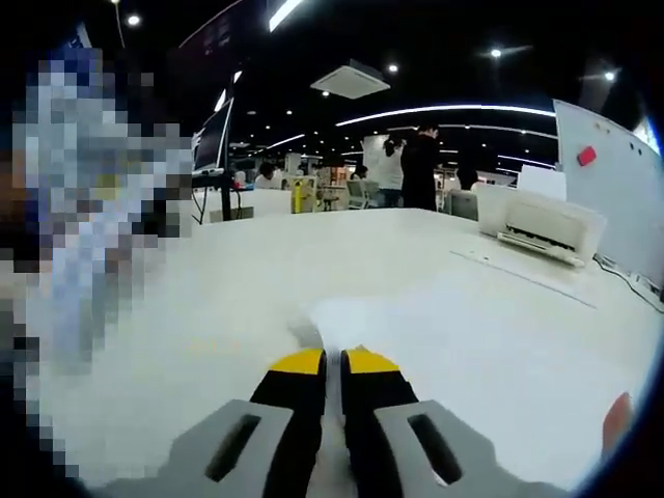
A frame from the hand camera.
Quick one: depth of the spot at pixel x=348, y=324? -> 0.156m
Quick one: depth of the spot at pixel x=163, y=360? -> 0.095m
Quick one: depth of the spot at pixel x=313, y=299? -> 0.189m
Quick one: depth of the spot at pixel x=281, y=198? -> 2.025m
